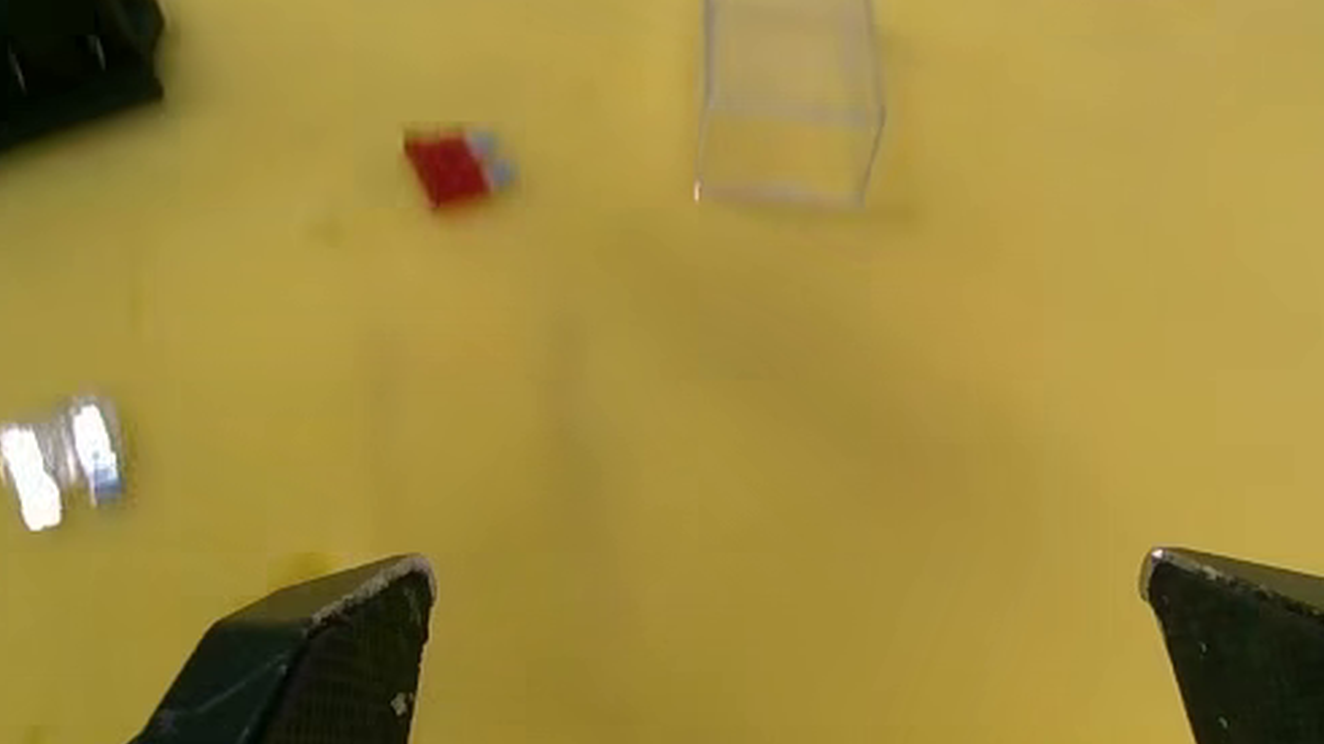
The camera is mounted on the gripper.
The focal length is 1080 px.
Check whether the red fuse near 462,165 measures more than 0.03 metres from side to side. Reply YES or NO.
=> NO
What's the distance from my viewpoint to the red fuse near 462,165 (m)?
=> 0.22 metres
